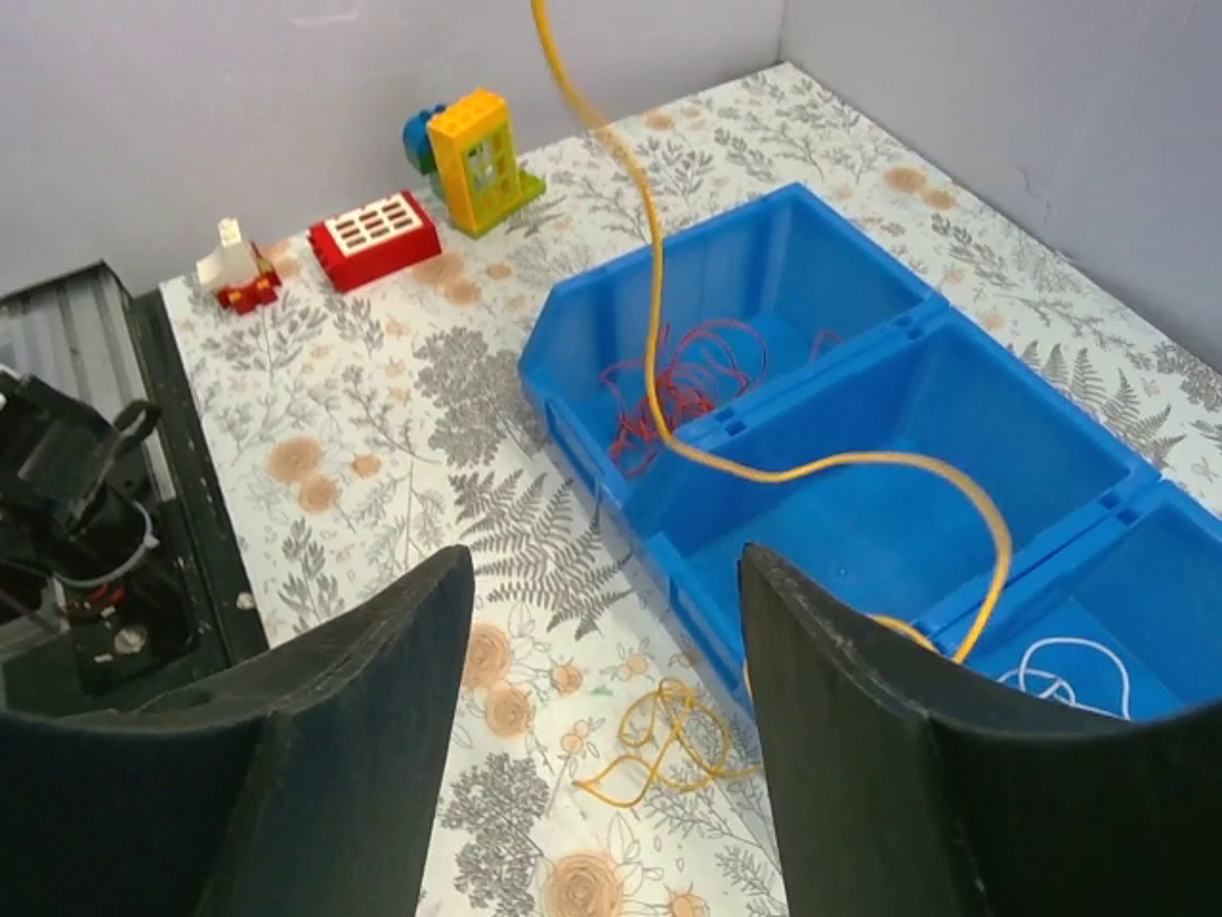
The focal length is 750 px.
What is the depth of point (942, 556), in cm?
48.8
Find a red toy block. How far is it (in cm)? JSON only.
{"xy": [384, 237], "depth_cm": 64.6}
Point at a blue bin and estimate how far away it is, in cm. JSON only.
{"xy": [1110, 629], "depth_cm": 44.6}
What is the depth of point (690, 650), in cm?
46.2
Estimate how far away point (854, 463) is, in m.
0.532
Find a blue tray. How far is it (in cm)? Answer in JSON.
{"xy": [913, 381], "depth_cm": 49.2}
